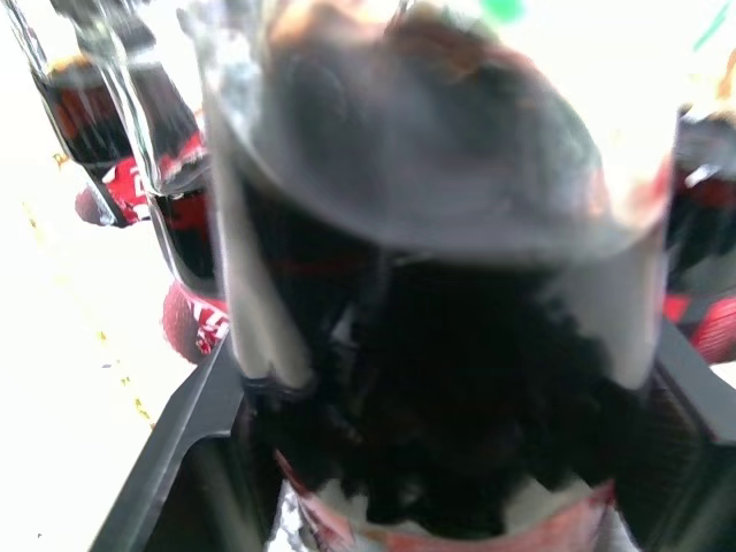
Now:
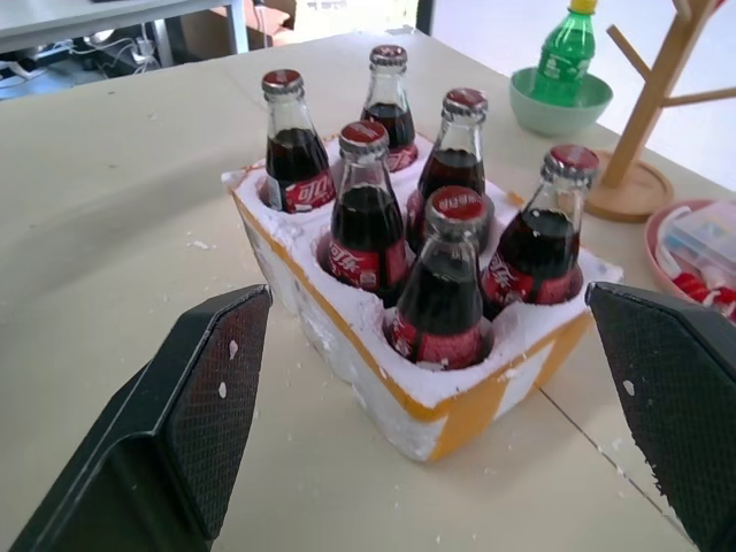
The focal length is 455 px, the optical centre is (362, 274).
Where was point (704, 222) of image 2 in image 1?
out of view
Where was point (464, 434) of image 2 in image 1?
out of view
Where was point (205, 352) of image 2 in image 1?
on the gripper
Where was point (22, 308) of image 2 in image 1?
out of view
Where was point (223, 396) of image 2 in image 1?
on the gripper
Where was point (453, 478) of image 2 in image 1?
out of view
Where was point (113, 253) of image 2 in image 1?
out of view
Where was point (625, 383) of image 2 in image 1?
on the gripper
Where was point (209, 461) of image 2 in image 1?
on the gripper
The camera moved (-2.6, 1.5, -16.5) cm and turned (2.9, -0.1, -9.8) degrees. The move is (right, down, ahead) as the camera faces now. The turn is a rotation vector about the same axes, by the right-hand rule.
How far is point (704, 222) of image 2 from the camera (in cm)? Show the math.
Same point in image 1: out of view, so can't triangulate
Depth ≈ 43.6 cm
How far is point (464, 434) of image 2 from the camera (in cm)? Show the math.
Same point in image 1: out of view, so can't triangulate
Depth ≈ 29.1 cm
